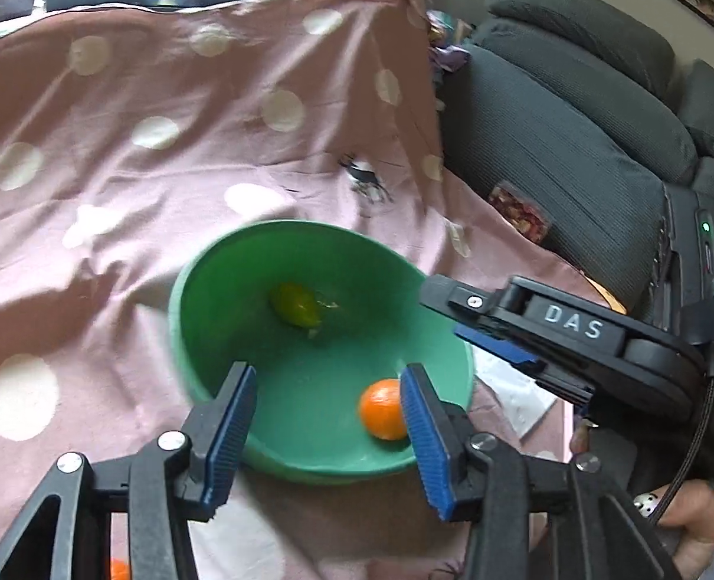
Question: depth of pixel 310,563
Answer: 15.7 centimeters

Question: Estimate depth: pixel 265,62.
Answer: 48.2 centimeters

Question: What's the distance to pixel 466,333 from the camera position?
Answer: 21.0 centimeters

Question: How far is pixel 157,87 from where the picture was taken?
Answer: 40.2 centimeters

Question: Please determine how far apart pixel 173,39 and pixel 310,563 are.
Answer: 64.3 centimeters

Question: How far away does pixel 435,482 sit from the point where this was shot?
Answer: 7.8 centimeters

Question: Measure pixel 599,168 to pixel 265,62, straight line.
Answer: 65.6 centimeters

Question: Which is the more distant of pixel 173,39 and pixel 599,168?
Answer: pixel 599,168

